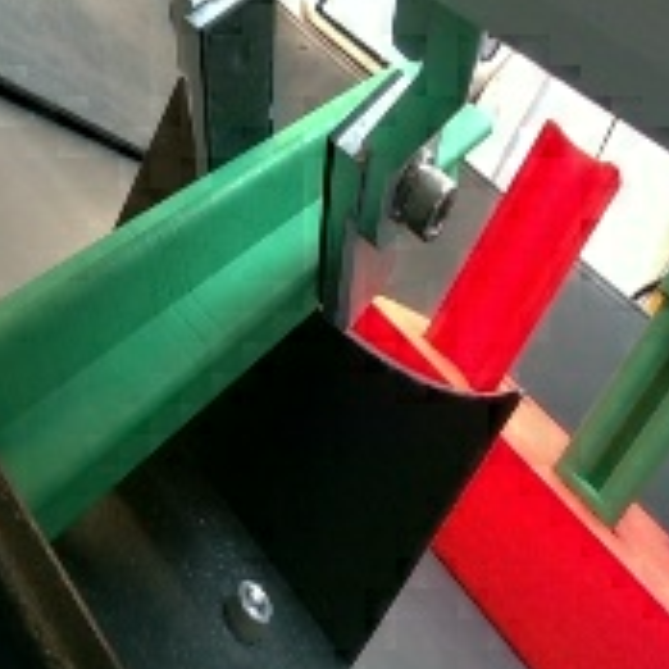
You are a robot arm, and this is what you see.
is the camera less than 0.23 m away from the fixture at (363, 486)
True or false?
True
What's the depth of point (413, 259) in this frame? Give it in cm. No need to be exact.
Estimated at 59 cm.
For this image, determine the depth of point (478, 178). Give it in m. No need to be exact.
Close to 0.60 m.
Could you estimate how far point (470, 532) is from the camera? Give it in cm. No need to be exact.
Depth: 27 cm.
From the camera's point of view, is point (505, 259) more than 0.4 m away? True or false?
False
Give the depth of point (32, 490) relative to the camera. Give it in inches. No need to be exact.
4 in or so.
